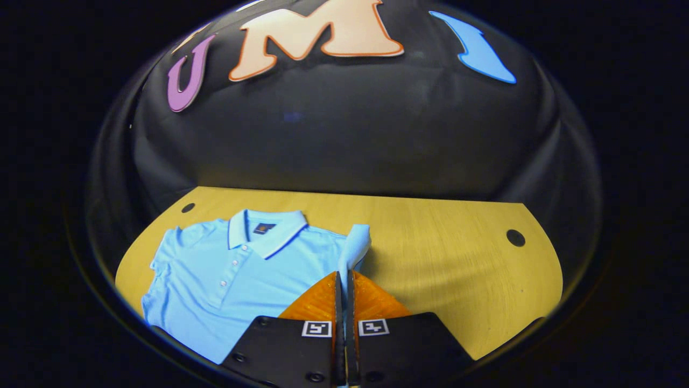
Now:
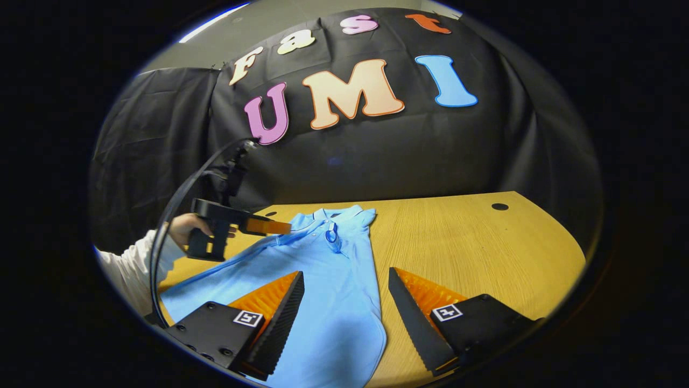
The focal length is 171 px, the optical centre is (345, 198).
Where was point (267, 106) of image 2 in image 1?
[188, 64]
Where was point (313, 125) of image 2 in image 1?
[233, 75]
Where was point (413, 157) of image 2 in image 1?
[404, 134]
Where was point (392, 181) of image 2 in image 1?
[358, 171]
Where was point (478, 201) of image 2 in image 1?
[488, 222]
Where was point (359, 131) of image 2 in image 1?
[311, 80]
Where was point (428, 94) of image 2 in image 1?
[447, 47]
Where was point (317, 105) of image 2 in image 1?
[246, 47]
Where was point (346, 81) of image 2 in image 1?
[307, 14]
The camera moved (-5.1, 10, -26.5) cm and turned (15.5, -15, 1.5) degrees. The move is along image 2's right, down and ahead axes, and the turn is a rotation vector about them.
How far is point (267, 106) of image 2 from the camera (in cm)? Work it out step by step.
Match in image 1: (188, 64)
Lens distortion: too large to triangulate
Depth by eye ≈ 62.8 cm
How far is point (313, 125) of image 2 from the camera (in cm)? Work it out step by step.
Match in image 1: (233, 75)
Lens distortion: too large to triangulate
Depth by eye ≈ 62.1 cm
